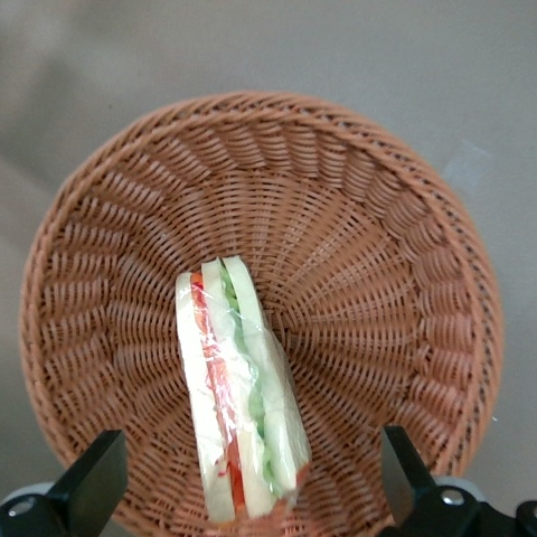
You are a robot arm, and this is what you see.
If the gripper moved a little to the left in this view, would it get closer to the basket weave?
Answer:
no
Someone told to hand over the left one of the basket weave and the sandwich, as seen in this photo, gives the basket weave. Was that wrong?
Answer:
yes
